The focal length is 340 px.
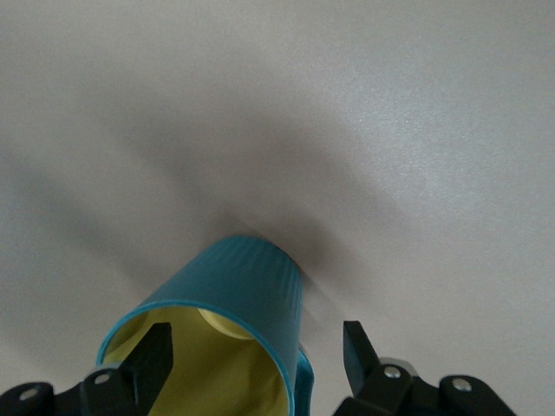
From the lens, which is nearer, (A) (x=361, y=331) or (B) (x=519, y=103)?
(A) (x=361, y=331)

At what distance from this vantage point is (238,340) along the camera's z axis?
218mm

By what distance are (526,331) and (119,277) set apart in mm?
265

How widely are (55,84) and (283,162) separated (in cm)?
15.0

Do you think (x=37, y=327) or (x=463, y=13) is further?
(x=37, y=327)

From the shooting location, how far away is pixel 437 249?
0.654 feet

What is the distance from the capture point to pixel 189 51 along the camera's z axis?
0.193m

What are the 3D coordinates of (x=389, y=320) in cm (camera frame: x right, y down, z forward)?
(7.0, 7.1, 21.3)

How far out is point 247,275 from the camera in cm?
15.9

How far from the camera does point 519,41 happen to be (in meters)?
0.172

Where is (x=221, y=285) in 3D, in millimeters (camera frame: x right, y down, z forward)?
(-24, 32, 141)

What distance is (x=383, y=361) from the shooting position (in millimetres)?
116

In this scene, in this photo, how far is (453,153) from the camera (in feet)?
0.614

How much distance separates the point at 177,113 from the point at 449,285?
0.195m

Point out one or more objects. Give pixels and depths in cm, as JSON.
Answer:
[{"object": "cup", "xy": [247, 290], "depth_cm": 14.5}]

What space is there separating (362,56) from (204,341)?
19.0 cm

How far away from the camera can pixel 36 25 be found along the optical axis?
0.200 meters

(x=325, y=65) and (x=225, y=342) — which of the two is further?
(x=225, y=342)
